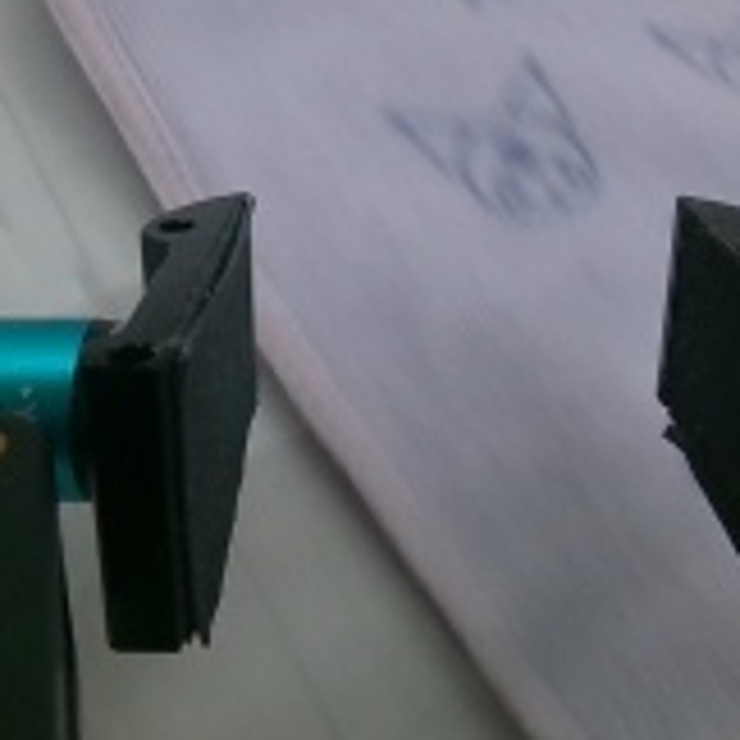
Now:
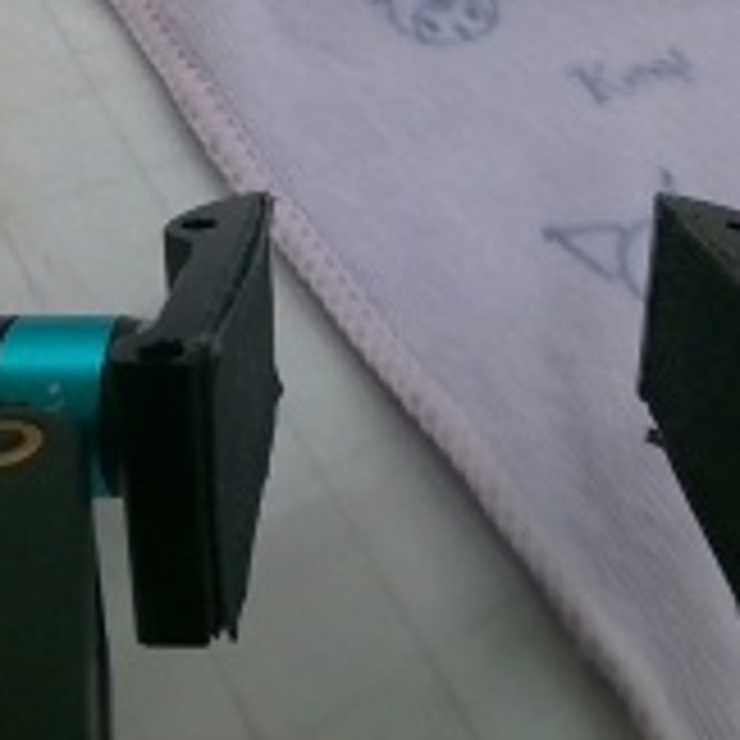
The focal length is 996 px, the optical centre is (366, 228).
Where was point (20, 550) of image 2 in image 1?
on the gripper
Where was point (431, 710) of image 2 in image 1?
out of view
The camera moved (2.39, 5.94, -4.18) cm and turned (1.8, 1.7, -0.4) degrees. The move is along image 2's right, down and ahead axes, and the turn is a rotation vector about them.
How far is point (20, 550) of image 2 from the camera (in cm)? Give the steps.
Match in image 1: it moves with the camera, so can't triangulate
Depth by eye ≈ 5.7 cm
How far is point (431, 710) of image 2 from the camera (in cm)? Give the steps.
Match in image 1: out of view, so can't triangulate
Depth by eye ≈ 10.7 cm
